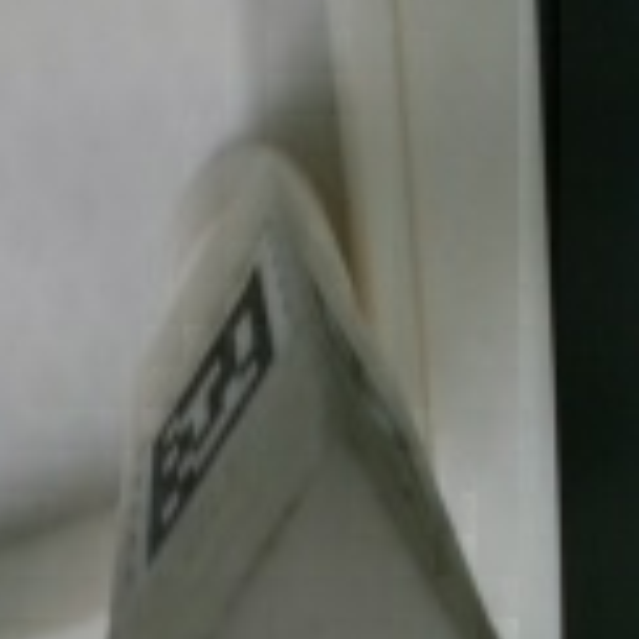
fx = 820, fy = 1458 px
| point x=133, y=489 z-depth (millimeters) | 103 |
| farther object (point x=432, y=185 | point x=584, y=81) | point x=584, y=81 |
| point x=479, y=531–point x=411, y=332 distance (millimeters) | 24 |
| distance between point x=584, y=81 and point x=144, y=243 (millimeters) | 84 |
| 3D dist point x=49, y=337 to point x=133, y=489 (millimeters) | 56 |
